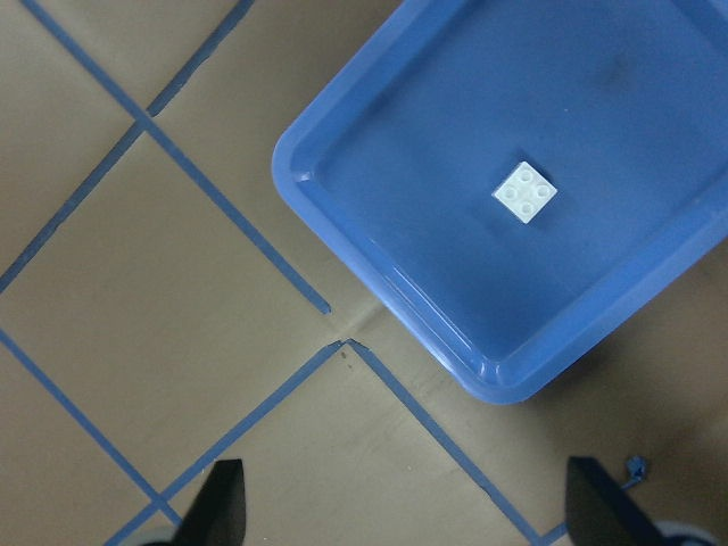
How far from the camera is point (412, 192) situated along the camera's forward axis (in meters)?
0.406

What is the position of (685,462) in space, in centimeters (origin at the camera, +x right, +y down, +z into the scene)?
(24.8, 14.6, 41.0)

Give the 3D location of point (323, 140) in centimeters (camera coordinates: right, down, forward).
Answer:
(-3.3, -10.2, 40.0)

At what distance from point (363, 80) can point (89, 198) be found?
0.252 metres

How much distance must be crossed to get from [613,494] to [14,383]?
52.2 cm

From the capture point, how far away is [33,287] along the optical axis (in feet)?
1.515

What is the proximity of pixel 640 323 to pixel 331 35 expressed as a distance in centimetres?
32.0

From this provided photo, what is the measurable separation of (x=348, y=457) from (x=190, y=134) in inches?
11.67

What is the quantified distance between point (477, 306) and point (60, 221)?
14.02 inches

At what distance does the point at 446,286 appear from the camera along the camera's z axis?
0.413m

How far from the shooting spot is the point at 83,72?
427mm

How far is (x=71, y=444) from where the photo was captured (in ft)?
1.573

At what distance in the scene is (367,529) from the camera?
1.488 ft

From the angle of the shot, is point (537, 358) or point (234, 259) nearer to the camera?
point (537, 358)

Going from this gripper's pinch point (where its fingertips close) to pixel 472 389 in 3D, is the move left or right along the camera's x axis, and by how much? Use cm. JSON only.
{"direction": "right", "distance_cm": 6.6}

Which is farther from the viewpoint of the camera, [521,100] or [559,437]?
[559,437]

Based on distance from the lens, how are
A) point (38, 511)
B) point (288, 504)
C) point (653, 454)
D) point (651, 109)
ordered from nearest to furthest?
point (651, 109)
point (653, 454)
point (288, 504)
point (38, 511)

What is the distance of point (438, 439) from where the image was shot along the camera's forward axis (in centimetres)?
43.4

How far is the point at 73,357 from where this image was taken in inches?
18.36

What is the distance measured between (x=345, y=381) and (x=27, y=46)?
379 millimetres

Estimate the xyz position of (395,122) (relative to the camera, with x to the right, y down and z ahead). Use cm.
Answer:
(2.1, -11.6, 40.0)

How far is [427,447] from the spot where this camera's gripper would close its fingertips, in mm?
291

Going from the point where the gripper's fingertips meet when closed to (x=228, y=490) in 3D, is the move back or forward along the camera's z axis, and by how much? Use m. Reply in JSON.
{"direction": "back", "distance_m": 0.032}

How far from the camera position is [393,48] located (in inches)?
14.38

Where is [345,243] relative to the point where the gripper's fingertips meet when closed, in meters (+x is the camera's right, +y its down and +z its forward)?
(-0.028, -0.080, 0.227)

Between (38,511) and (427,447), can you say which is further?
(38,511)

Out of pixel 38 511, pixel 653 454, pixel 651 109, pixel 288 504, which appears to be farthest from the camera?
pixel 38 511
